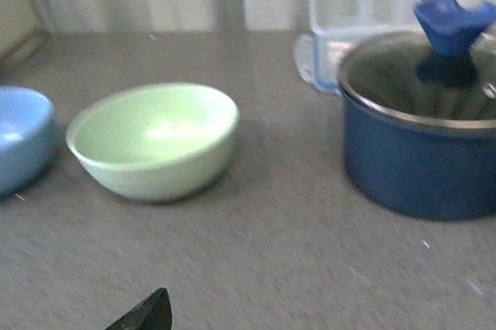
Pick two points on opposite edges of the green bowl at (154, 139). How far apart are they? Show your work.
Physical span ≈ 14.3 cm
Opposite edges: (67, 142), (235, 142)
Apparent span = 235 − 67 = 168 px
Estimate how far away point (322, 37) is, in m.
0.531
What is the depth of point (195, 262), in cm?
37.0
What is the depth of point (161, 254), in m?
0.380
